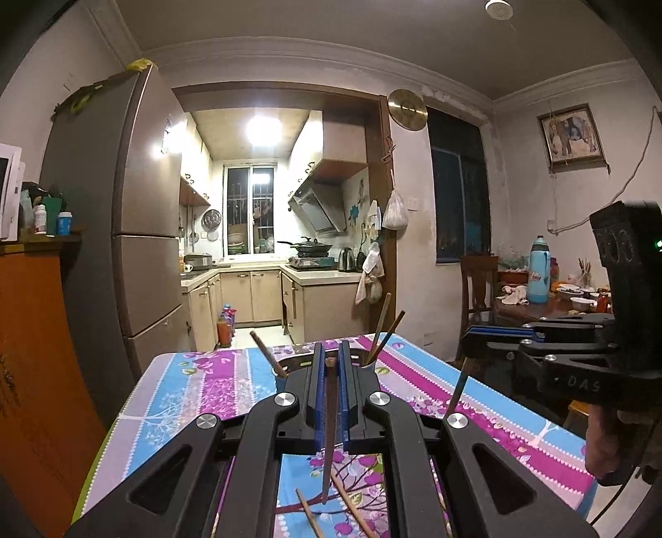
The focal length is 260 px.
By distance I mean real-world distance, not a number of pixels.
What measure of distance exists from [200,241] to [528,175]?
154.52 inches

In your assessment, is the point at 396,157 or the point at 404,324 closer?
the point at 396,157

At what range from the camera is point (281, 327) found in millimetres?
3172

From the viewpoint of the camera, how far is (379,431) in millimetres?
69

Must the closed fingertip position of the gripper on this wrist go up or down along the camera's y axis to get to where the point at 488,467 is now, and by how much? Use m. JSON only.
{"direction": "down", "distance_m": 0.018}

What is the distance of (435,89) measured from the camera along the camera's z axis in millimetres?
1586

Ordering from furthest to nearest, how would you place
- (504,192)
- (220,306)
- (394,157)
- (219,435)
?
(220,306)
(504,192)
(394,157)
(219,435)

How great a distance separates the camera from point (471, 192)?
6.345 ft

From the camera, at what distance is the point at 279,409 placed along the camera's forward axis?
0.242 ft

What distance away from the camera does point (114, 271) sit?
2.029 ft

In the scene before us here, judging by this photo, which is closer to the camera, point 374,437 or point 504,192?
point 374,437

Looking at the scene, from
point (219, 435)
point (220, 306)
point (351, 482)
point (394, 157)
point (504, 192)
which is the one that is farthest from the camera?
point (220, 306)

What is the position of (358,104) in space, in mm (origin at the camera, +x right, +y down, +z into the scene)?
(205, -1285, 1512)

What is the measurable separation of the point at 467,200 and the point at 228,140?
2661mm

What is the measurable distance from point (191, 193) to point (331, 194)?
1476mm

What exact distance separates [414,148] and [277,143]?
1.907 metres

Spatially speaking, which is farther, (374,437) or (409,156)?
(409,156)

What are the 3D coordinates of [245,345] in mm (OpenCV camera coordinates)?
(-910, 686, 2601)

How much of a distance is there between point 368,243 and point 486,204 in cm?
129.5

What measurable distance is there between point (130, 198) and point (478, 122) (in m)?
2.769

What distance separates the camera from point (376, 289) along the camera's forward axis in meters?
1.689

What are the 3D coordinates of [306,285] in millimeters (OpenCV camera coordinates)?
(-161, 27, 1764)

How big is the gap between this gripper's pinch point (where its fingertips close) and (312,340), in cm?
177.6

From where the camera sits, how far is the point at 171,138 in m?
0.892

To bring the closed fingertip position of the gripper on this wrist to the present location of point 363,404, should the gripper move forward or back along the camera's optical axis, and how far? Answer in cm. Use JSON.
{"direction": "back", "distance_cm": 5.0}

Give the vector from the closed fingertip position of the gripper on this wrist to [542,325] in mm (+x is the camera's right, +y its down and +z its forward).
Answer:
(149, -4, 1)

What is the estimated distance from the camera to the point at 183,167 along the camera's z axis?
5.757ft
